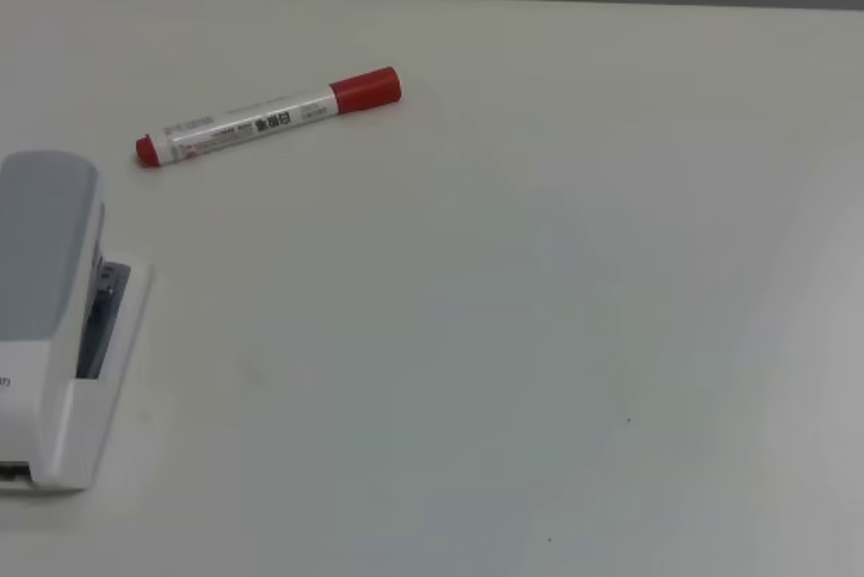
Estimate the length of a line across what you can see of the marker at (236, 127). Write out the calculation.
Real size ≈ 14.8 cm
Endpoints: (136, 155), (398, 83)
Size in pixels = √((398 − 136)² + (155 − 83)²) = 272 px
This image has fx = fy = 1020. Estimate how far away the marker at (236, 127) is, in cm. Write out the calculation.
Distance = focal length × real size ÷ size in pixels = 1020 × 14.8 ÷ 272 = 55.5 cm
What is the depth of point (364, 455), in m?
0.446
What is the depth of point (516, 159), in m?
0.566
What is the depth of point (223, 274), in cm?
50.7
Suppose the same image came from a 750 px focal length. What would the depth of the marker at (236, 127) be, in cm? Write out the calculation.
Distance = focal length × real size ÷ size in pixels = 750 × 14.8 ÷ 272 = 40.8 cm
